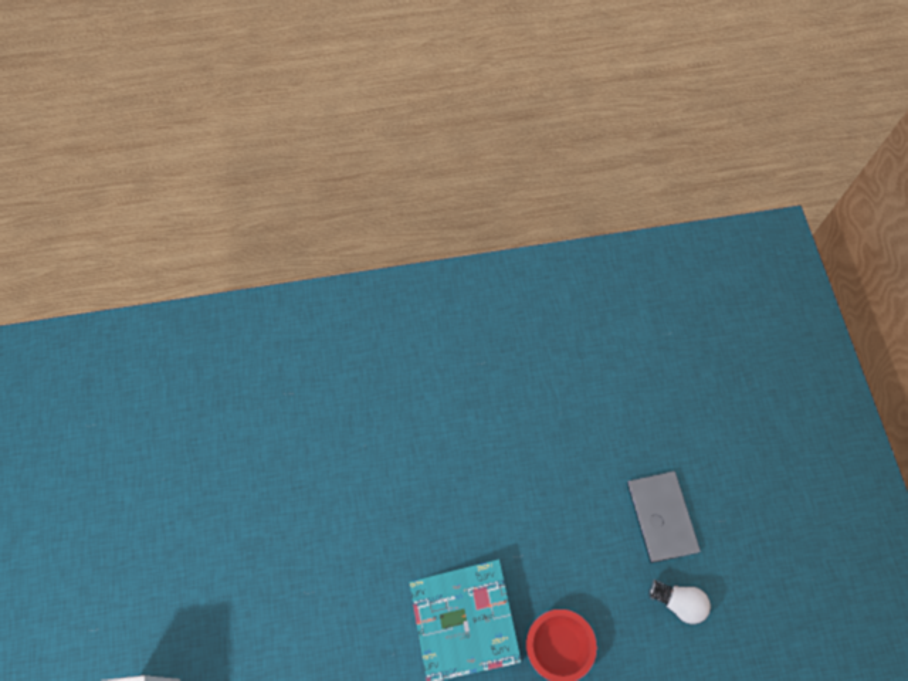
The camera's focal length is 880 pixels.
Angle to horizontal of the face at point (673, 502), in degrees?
0
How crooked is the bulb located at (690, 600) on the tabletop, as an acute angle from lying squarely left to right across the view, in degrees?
23
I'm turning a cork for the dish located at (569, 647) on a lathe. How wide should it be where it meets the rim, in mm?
46
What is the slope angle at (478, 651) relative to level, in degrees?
17
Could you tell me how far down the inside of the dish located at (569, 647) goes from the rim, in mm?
20
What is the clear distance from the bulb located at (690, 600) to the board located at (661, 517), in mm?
16
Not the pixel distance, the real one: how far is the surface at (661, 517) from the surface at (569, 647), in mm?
136
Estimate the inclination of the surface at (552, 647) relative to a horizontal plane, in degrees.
0
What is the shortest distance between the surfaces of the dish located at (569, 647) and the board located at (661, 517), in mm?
79
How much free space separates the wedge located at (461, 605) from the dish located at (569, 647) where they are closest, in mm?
7
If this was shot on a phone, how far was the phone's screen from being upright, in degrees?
67
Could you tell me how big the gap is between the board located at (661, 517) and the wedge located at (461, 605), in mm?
128
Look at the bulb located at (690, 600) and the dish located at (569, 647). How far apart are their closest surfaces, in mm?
57
